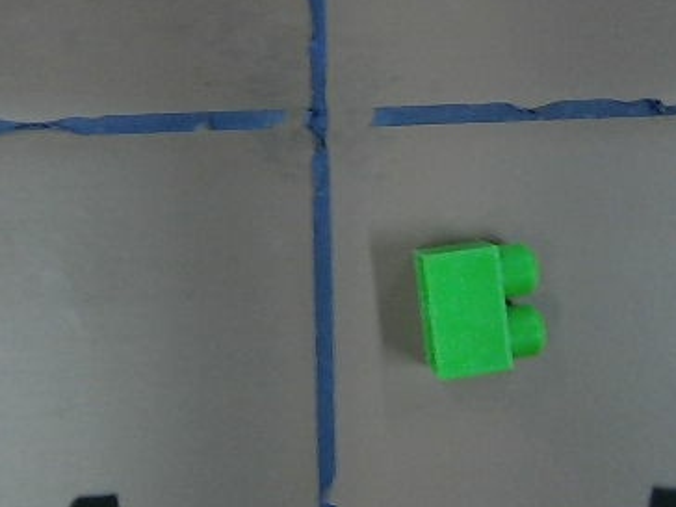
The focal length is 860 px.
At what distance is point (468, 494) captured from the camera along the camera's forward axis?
470mm

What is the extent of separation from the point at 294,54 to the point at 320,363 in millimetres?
162

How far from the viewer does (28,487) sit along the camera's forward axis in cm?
45.7

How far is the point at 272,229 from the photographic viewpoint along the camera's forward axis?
1.479ft

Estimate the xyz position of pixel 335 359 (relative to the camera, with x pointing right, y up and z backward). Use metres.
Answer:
(-0.002, -0.056, -0.459)

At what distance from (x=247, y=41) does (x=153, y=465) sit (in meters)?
0.227

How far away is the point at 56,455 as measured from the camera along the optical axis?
17.95 inches

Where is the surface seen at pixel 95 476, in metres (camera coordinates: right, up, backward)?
(-0.127, -0.117, -0.458)

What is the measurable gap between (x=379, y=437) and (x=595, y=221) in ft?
0.528

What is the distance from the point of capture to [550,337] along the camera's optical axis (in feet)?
1.523

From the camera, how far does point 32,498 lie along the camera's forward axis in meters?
0.457

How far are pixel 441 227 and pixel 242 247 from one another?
10.5cm

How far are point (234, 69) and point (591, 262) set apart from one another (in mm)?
213

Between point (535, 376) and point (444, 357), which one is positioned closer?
point (444, 357)

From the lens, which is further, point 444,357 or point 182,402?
point 182,402

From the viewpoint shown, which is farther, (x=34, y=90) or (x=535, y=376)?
(x=535, y=376)

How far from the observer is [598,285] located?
463 mm

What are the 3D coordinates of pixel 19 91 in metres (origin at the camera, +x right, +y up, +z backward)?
(-0.164, 0.083, -0.437)

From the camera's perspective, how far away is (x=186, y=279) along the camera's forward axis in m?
0.451

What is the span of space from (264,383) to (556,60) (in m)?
0.228

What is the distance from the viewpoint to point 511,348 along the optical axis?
43.6 cm
